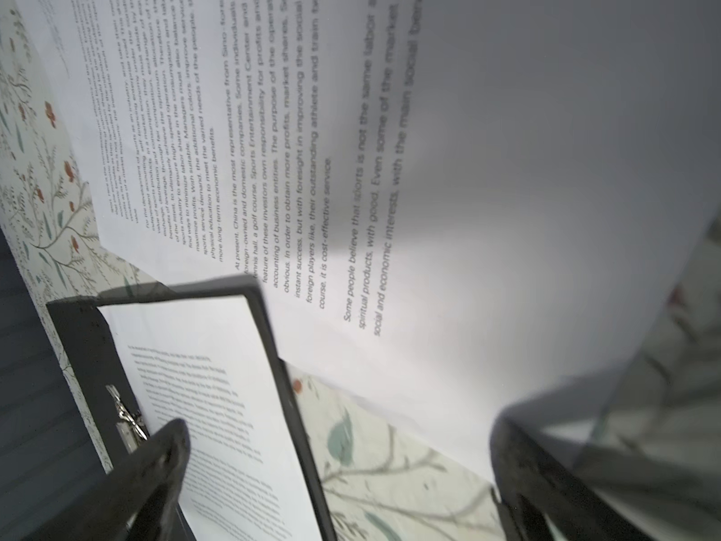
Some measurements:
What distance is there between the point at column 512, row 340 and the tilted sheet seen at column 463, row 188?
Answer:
about 4.2 centimeters
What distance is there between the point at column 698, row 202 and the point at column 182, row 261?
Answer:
about 20.1 centimeters
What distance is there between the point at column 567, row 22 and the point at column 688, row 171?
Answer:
about 3.6 centimeters
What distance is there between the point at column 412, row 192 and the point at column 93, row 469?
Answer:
about 79.0 centimeters
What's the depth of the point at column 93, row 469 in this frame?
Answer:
about 55.0 centimeters
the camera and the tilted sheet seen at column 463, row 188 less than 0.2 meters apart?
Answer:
yes
